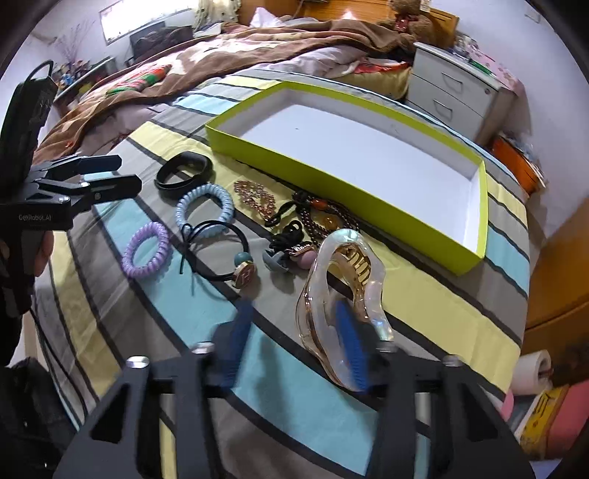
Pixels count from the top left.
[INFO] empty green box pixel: (331, 162)
